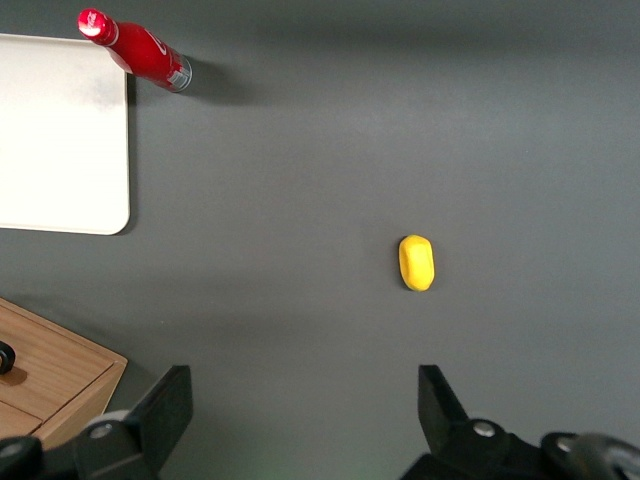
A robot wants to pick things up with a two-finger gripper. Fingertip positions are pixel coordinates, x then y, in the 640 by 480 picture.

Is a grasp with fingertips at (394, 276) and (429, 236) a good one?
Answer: Yes

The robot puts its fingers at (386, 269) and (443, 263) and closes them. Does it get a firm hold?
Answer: Yes

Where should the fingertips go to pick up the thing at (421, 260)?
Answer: [[392, 264], [435, 258]]

